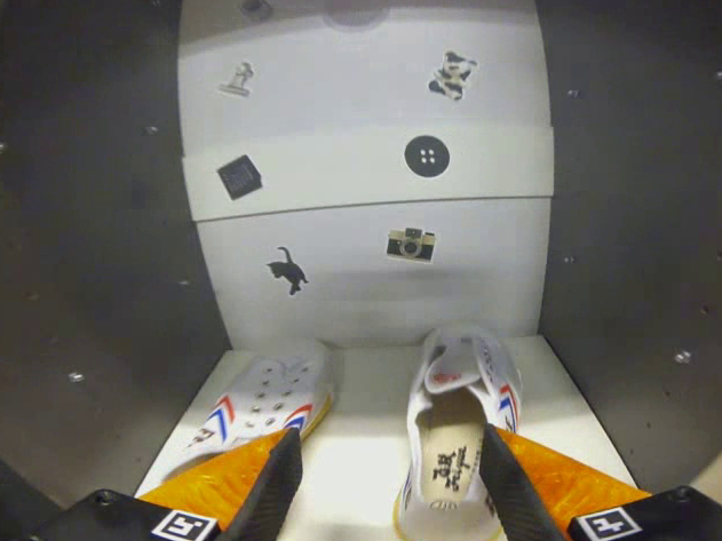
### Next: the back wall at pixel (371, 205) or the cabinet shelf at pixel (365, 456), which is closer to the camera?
the cabinet shelf

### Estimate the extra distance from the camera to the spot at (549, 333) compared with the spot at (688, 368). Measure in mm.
about 204mm

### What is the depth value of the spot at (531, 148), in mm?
about 298mm

